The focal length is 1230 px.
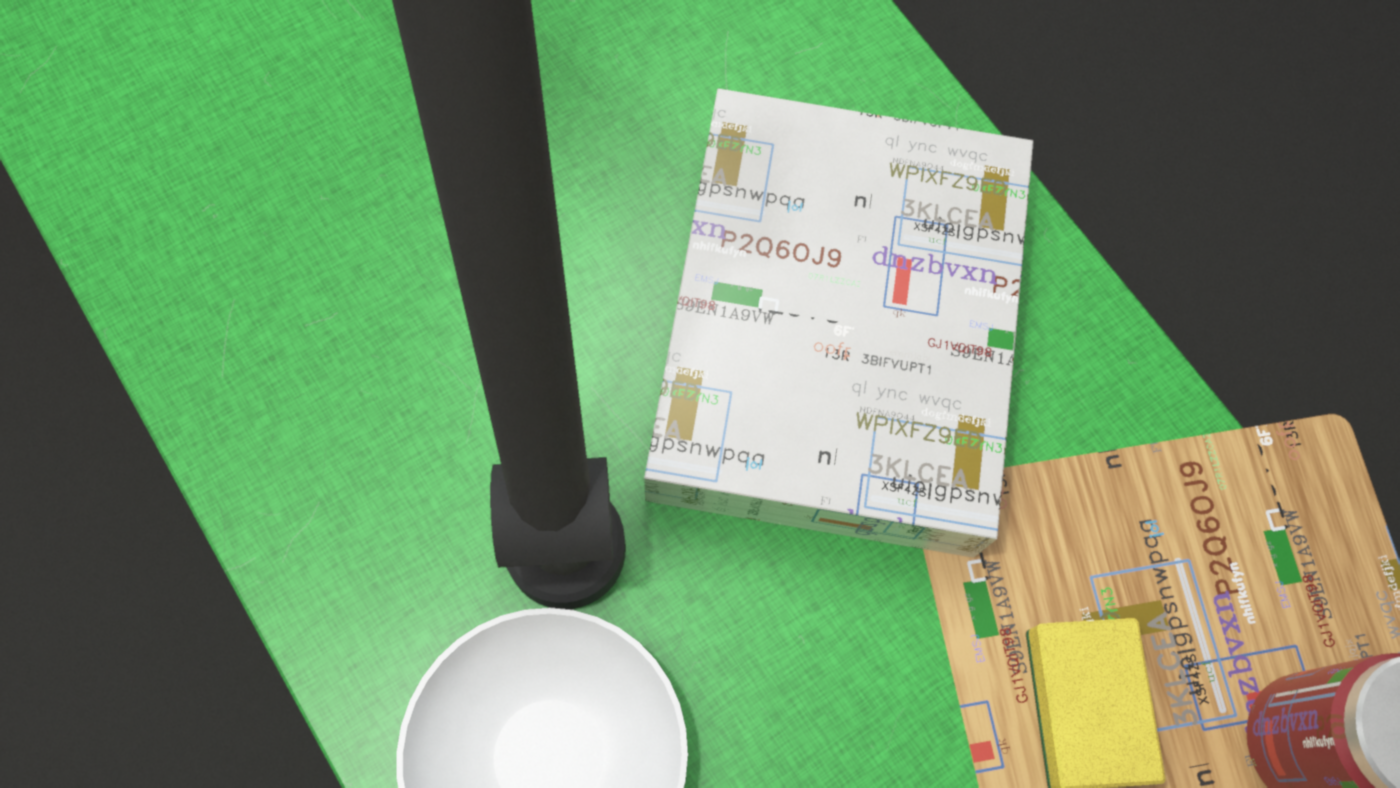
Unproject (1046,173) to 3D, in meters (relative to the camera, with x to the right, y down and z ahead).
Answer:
(0.443, -0.282, 1.574)

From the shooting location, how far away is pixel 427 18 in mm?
364

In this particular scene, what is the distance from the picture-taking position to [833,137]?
0.787m

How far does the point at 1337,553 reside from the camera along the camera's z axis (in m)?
0.769

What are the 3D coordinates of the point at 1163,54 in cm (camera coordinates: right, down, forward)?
(61.7, -45.2, 163.8)

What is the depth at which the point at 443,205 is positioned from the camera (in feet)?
1.448

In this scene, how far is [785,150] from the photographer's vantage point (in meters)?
0.782

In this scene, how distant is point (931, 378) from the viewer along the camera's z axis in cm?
73.6

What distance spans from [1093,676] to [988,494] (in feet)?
0.397

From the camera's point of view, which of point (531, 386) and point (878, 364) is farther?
point (878, 364)

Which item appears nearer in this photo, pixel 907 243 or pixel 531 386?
pixel 531 386

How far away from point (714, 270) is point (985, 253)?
0.555ft

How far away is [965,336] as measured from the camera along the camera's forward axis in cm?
74.6

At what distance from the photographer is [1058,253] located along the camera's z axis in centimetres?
82.9

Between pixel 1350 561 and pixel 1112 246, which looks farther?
pixel 1112 246

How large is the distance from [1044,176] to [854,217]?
2.921ft

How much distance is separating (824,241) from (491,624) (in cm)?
30.5

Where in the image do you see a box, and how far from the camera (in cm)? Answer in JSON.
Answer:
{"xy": [845, 326], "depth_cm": 74.5}
